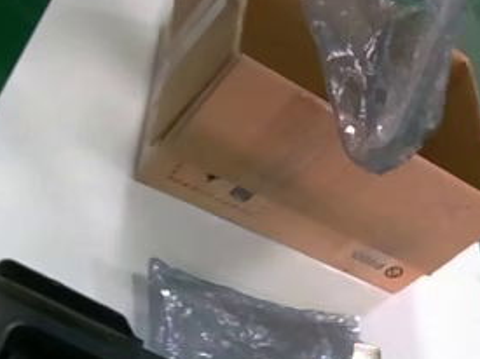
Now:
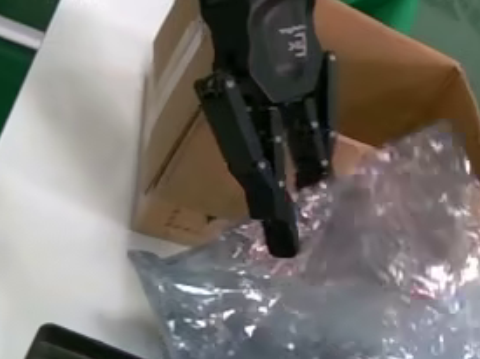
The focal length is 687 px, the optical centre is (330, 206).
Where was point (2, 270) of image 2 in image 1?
[5, 202]
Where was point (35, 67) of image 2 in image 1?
[55, 3]
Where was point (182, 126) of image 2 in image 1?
[198, 85]
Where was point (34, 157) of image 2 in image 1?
[45, 94]
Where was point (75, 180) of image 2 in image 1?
[83, 122]
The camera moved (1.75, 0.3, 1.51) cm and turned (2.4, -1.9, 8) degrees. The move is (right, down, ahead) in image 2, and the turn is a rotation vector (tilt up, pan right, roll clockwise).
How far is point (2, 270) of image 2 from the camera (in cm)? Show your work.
Match in image 1: (5, 202)
Lens distortion: small
Without the rotation = (5, 202) rotated by (-2.4, 1.9, -8) degrees = (36, 274)
Disparity in x = 36 - 2 = 34 px
Pixels from centre = 36 - 330 = -294 px
Depth = (focal length · move right - pixels from centre · move ahead) / disparity = (687 · 1.75 - (-294) · 1.51) / 34 = (1202.25 - (-443.94)) / 34 = 1646.19 / 34 = 48.4 cm
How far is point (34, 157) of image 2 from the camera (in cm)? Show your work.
Match in image 1: (45, 94)
Lens distortion: small
Without the rotation = (45, 94) rotated by (-2.4, 1.9, -8) degrees = (62, 163)
Disparity in x = 62 - 34 = 28 px
Pixels from centre = 62 - 330 = -268 px
Depth = (focal length · move right - pixels from centre · move ahead) / disparity = (687 · 1.75 - (-268) · 1.51) / 28 = (1202.25 - (-404.68)) / 28 = 1606.93 / 28 = 57.4 cm
